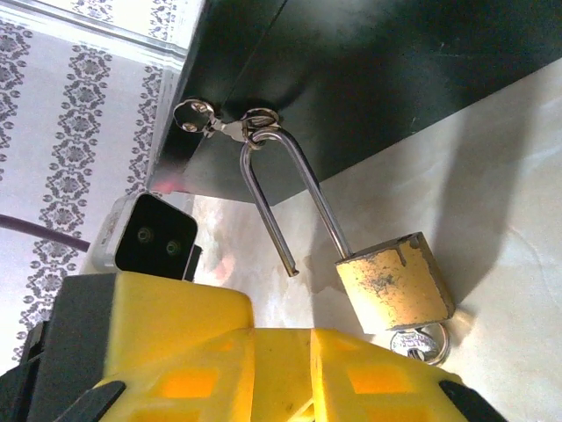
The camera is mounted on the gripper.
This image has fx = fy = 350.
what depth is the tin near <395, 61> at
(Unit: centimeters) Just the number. 9.2
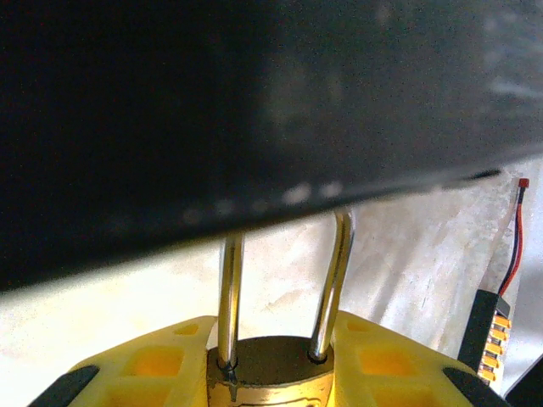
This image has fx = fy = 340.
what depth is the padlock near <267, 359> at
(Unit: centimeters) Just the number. 7.7
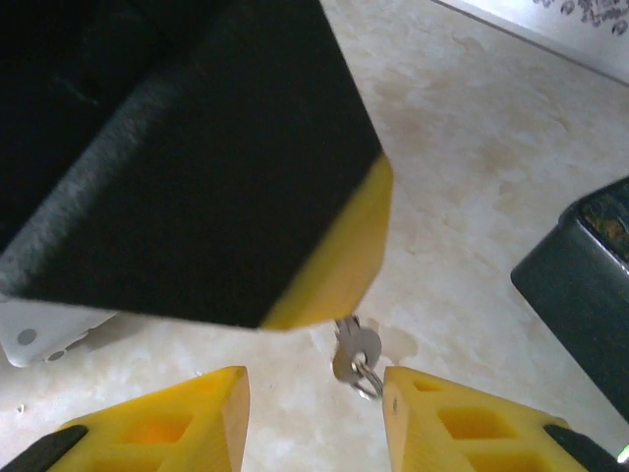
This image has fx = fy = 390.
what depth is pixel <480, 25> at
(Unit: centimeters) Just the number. 49.6
